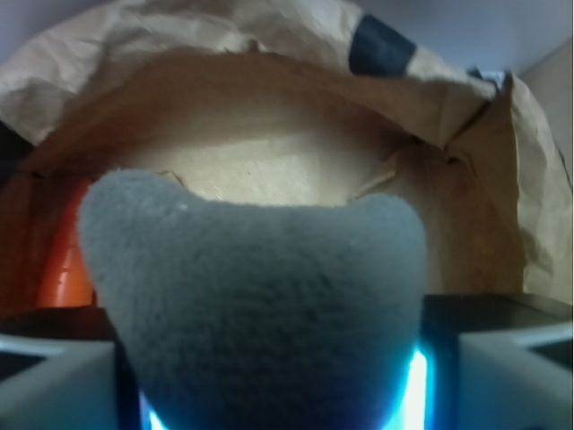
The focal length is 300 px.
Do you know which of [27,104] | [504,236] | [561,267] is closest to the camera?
[561,267]

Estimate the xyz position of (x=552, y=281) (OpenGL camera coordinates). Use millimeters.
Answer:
(85, -19, -81)

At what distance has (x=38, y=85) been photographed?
0.329 feet

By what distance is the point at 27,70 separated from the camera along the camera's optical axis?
0.322 ft

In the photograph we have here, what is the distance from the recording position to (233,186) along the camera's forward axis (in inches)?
7.37

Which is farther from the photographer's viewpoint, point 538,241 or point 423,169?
point 423,169

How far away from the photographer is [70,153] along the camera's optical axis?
0.580ft

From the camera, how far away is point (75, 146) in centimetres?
17.3

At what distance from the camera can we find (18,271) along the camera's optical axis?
174 millimetres

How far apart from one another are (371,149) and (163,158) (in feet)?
0.436

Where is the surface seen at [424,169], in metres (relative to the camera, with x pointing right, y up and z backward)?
(0.096, 0.031, -0.183)

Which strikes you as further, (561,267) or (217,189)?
(217,189)

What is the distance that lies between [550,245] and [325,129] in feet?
0.445

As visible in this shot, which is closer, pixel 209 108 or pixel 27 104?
pixel 27 104

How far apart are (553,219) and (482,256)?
107mm

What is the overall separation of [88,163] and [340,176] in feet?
0.527

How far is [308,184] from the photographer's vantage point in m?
0.189

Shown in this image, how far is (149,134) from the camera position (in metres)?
0.180

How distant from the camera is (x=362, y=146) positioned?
0.621ft

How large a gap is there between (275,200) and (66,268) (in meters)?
0.130

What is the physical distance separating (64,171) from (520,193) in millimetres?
231

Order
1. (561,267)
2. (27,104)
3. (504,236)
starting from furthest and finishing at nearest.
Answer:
(504,236), (27,104), (561,267)

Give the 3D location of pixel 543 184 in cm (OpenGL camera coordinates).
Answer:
(7.8, 1.0, -7.8)
